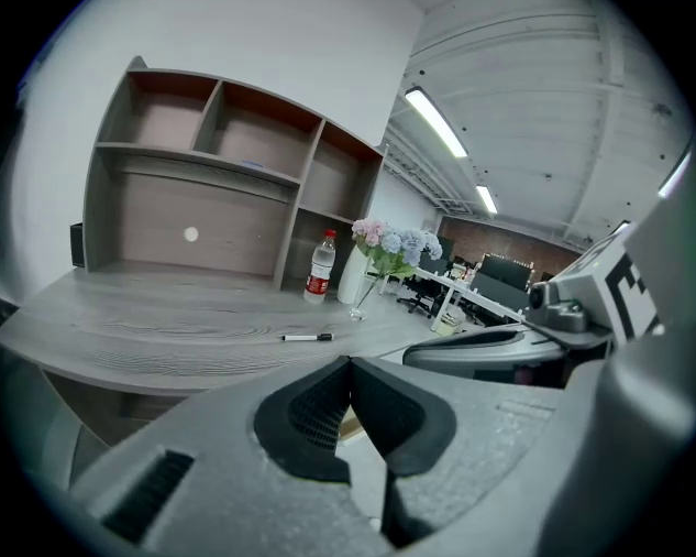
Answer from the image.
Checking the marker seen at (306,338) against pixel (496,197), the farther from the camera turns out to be pixel (496,197).
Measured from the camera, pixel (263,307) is 392 millimetres away.
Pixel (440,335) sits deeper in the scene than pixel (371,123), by 1645 millimetres.
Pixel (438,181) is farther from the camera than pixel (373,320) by 2720 millimetres.
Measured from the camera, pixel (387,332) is 461 millimetres away.
